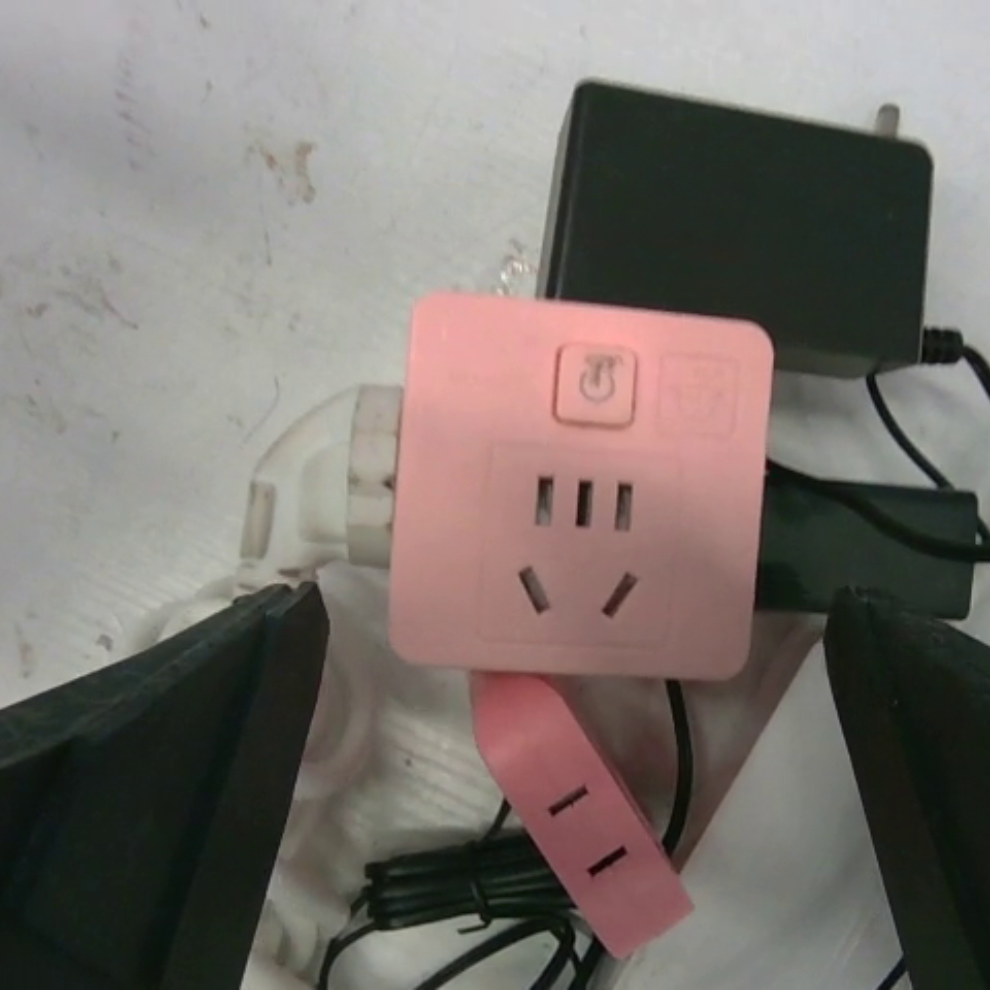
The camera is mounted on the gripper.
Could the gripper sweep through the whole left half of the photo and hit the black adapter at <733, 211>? No
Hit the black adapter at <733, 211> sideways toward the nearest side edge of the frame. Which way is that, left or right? Right
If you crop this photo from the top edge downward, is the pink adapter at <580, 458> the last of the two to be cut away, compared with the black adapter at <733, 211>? Yes
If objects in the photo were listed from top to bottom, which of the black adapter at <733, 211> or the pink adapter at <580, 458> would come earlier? The black adapter
